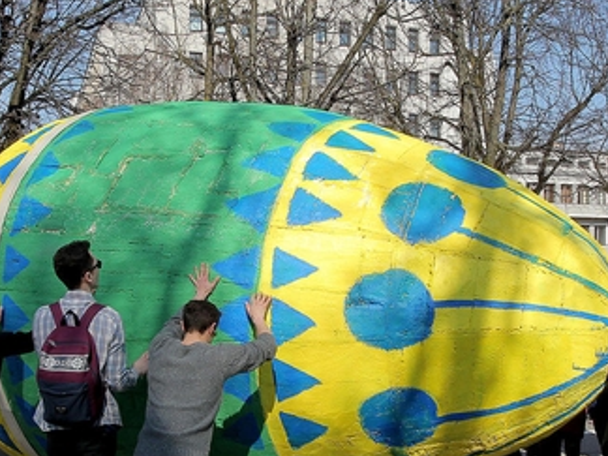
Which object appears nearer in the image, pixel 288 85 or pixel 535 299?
pixel 535 299

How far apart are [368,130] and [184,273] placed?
1509 mm

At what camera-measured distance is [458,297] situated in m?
4.22

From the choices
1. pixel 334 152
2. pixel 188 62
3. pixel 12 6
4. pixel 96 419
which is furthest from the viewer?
pixel 188 62

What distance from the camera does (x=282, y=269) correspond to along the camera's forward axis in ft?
13.8

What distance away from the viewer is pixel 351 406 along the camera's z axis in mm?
4168

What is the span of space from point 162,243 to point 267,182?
0.66 m

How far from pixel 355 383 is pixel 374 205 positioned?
96 cm

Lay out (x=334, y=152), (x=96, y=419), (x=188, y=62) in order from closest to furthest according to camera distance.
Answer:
(x=96, y=419) → (x=334, y=152) → (x=188, y=62)

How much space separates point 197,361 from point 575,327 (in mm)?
2102

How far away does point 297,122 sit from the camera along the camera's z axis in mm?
5001

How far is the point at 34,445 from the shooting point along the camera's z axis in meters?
4.94

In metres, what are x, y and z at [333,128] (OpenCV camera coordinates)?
(0.17, -0.59, 4.97)

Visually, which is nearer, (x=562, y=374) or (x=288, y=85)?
(x=562, y=374)

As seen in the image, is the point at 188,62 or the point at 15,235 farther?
the point at 188,62

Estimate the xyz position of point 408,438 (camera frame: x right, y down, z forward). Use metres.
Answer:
(0.55, 1.11, 4.26)

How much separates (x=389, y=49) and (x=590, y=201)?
1918 inches

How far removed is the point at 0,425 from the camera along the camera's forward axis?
516cm

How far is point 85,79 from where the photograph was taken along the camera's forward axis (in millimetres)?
13128

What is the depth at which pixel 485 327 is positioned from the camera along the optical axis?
4221 mm

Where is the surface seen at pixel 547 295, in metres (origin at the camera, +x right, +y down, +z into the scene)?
(1.28, 0.36, 4.33)

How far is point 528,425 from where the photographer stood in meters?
4.36

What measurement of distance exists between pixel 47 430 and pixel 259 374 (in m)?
1.09
